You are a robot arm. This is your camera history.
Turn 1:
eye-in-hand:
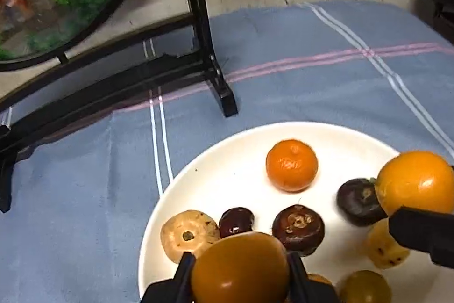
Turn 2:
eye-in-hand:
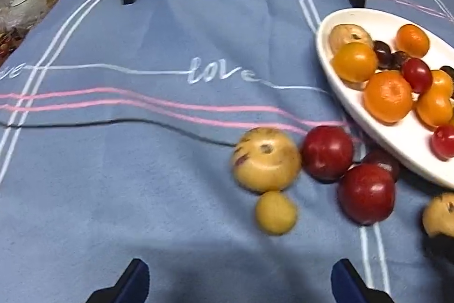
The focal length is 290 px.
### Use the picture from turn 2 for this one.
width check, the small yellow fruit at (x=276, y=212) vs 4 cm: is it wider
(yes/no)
No

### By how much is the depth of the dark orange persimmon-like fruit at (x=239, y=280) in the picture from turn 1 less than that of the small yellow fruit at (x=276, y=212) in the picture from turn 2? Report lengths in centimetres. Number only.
8.1

